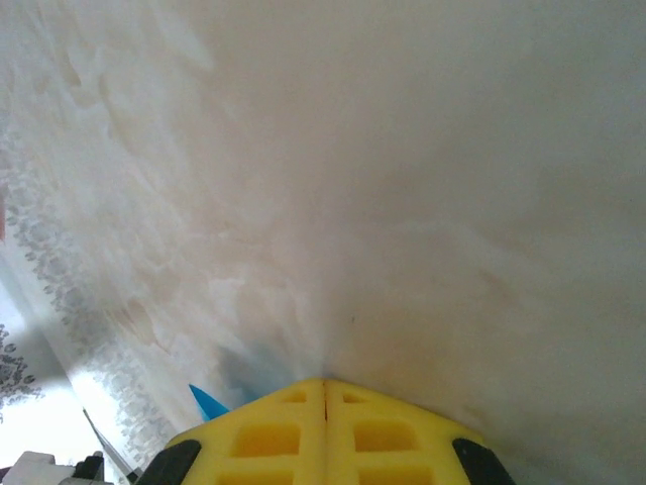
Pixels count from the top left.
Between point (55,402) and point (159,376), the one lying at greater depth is point (55,402).
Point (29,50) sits 137 millimetres from the camera.
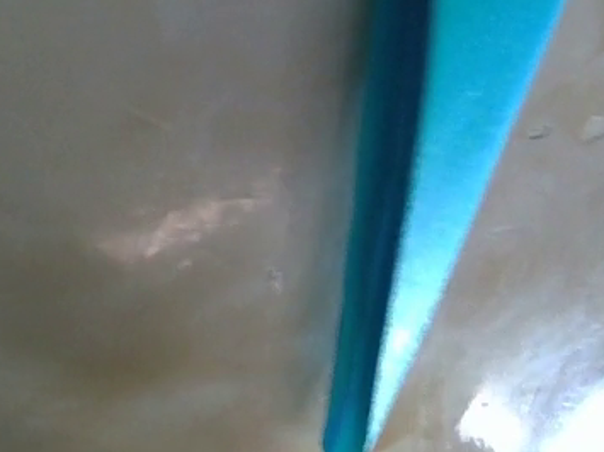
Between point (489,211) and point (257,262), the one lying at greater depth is point (489,211).
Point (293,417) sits 94 millimetres from the camera.
